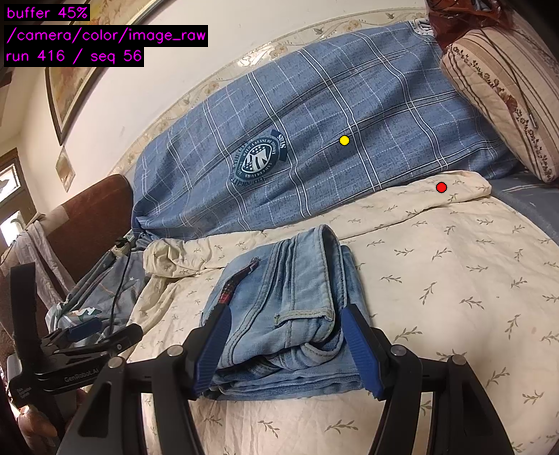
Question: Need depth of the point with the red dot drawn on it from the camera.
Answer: 0.293 meters.

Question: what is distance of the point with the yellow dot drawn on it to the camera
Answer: 0.417 meters.

